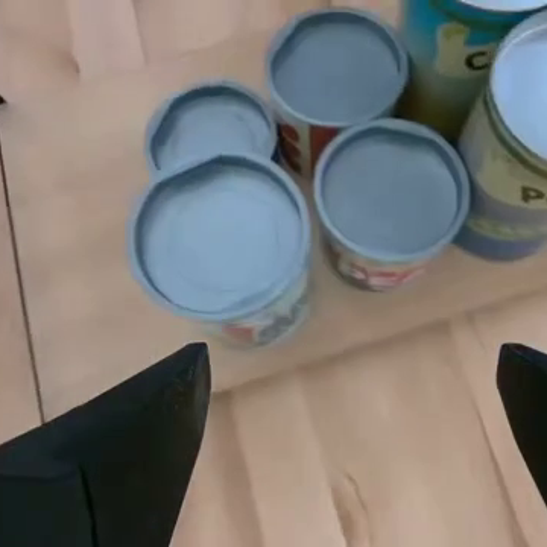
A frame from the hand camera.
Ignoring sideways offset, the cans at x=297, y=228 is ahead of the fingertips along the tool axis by 0.078 m.
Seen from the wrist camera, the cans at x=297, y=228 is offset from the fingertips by 0.018 m left.
